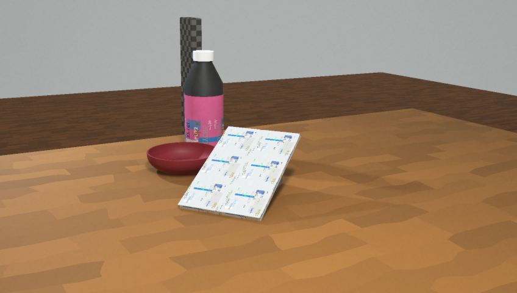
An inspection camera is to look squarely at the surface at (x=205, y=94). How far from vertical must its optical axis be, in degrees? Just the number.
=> 90
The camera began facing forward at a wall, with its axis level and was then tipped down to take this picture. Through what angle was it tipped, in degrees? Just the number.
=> 15
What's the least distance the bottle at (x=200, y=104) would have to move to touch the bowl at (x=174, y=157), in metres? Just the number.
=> 0.007
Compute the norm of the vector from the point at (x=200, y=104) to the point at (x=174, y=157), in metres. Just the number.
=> 0.085
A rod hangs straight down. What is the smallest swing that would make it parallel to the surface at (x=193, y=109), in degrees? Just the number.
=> 0
